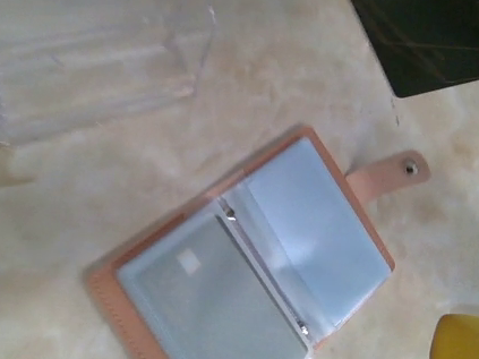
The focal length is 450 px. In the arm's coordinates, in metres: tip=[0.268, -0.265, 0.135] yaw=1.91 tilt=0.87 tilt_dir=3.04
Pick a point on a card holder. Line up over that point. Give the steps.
Card holder: at (222, 299)
Spot straight below the gripper: (86, 323)
Offset right in the image ≈ 0.061 m
Offset up in the image ≈ 0.011 m
Image right, in the arm's axes = (cos(yaw), sin(yaw)) = (cos(1.91), sin(1.91)) = (-0.333, 0.943)
Image up, in the arm's axes = (-sin(yaw), cos(yaw)) = (-0.943, -0.333)
Move = offset right × image right + offset up × image up = 0.061 × (-0.333, 0.943) + 0.011 × (-0.943, -0.333) = (-0.031, 0.054) m
Goal = tip + move = (0.268, -0.265) + (-0.031, 0.054) = (0.237, -0.211) m
Distance to move = √((-0.031)² + 0.054²) = 0.062 m
Lined up before moving (within 0.02 m)? 0.062 ≥ 0.02, so no
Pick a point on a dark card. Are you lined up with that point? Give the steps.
Dark card: at (446, 24)
Spot straight below the gripper: (86, 323)
Offset right in the image ≈ 0.063 m
Offset up in the image ≈ 0.083 m
Image right, in the arm's axes = (cos(yaw), sin(yaw)) = (cos(1.91), sin(1.91)) = (-0.333, 0.943)
Image up, in the arm's axes = (-sin(yaw), cos(yaw)) = (-0.943, -0.333)
Move = offset right × image right + offset up × image up = 0.063 × (-0.333, 0.943) + 0.083 × (-0.943, -0.333) = (-0.099, 0.032) m
Goal = tip + move = (0.268, -0.265) + (-0.099, 0.032) = (0.169, -0.233) m
Distance to move = √((-0.099)² + 0.032²) = 0.104 m
Lined up (within 0.02 m)? 0.104 ≥ 0.02, so no
